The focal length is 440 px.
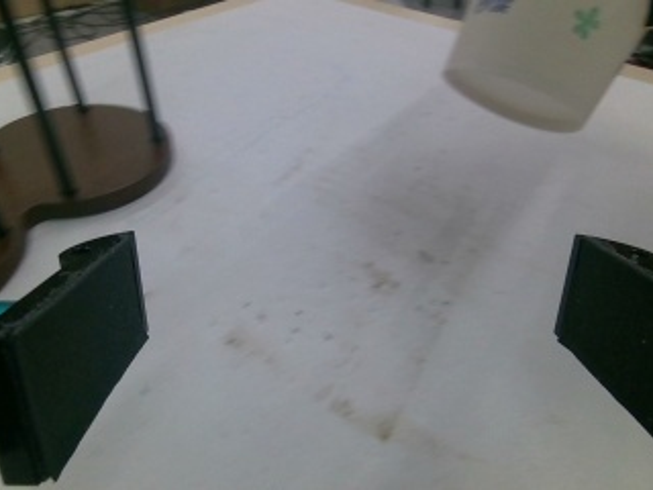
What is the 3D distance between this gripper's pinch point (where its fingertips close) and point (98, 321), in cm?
6.0

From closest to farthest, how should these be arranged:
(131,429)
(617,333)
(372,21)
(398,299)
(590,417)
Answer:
(617,333) < (131,429) < (590,417) < (398,299) < (372,21)

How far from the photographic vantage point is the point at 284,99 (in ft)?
1.146

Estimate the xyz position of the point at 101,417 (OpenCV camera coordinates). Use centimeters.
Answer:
(-8.0, 6.1, 15.3)

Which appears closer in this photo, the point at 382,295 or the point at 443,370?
the point at 443,370

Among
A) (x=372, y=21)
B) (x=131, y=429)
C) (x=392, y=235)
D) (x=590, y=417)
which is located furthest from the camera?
(x=372, y=21)

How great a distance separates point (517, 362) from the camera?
0.189 meters

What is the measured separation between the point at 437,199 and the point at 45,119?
210 mm

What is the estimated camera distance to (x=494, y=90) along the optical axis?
0.157m

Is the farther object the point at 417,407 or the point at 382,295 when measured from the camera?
the point at 382,295

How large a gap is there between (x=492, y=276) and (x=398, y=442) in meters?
0.104

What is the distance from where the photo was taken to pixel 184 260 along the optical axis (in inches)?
8.34

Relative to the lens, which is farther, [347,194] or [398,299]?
[347,194]

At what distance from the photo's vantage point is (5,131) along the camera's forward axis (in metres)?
0.257

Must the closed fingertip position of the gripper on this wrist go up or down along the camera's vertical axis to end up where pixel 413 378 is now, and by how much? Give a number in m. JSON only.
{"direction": "down", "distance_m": 0.046}

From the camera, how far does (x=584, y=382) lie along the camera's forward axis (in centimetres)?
18.5

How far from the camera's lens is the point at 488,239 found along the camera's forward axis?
0.247m

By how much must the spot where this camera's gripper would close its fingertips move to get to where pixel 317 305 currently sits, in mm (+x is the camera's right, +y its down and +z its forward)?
(-10, 20, 87)

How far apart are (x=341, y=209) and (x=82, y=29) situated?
2.375 metres

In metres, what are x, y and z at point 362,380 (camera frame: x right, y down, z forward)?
(0.014, 0.053, 0.175)

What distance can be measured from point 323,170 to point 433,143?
92 millimetres

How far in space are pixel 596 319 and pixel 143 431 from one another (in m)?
0.142

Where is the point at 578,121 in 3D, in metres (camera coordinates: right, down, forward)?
(0.086, -0.042, 0.153)

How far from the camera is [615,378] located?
0.082 metres

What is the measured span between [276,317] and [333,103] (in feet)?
0.709

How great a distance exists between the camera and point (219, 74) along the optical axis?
371mm

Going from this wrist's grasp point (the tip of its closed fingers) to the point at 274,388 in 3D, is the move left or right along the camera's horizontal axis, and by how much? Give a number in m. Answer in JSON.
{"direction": "left", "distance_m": 0.025}
